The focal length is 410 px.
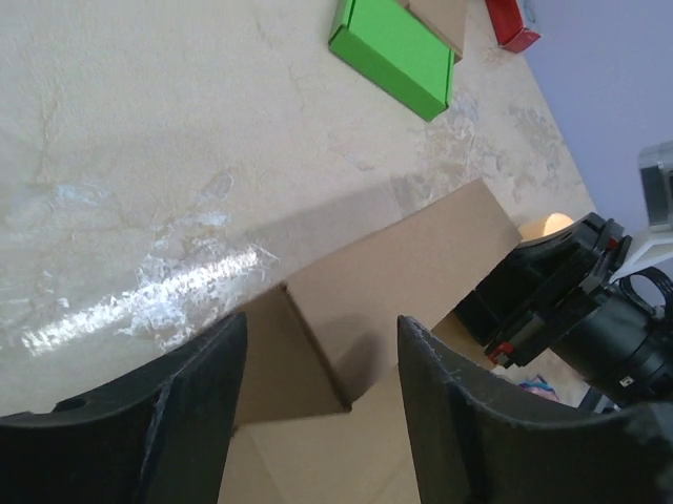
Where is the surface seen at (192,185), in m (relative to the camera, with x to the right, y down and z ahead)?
(-0.092, -0.043, 0.251)

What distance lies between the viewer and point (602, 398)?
44.3 cm

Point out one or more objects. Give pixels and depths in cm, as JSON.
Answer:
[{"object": "paper box", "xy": [421, 253], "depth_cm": 19.5}]

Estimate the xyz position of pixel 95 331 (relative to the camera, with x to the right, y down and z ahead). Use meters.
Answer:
(-0.123, 0.038, 0.201)

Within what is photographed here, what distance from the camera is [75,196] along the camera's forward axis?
0.212m

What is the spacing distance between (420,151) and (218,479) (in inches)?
13.33

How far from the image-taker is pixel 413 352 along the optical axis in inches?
4.48

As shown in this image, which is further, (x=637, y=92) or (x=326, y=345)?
(x=637, y=92)

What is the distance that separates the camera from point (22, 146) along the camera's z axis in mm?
204

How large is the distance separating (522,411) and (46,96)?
0.265 metres

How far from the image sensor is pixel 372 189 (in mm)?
340

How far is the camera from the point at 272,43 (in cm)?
31.9

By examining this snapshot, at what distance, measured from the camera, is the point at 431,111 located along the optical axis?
39.9 cm

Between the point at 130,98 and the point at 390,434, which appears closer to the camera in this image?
the point at 130,98

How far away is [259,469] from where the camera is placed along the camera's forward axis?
229 millimetres

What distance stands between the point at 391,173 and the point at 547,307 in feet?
0.574

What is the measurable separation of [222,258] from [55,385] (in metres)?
0.104

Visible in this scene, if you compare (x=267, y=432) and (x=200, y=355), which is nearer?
(x=200, y=355)
